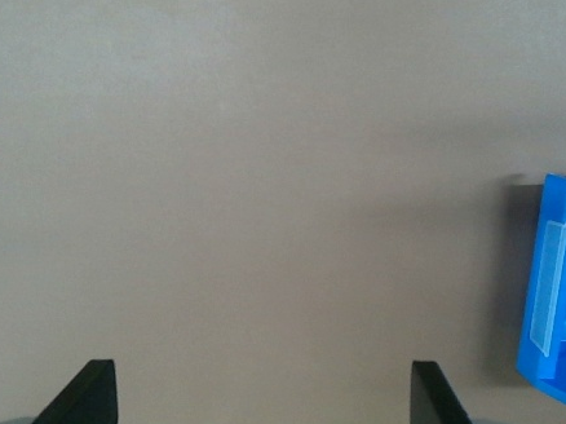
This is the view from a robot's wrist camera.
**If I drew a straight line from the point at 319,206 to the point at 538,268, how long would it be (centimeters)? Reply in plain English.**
The distance from the point at 319,206 to the point at 538,268 is 25.8 centimeters.

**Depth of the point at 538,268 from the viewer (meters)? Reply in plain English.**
The point at 538,268 lies at roughly 0.559 meters from the camera.

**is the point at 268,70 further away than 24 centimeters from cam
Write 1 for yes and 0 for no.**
1

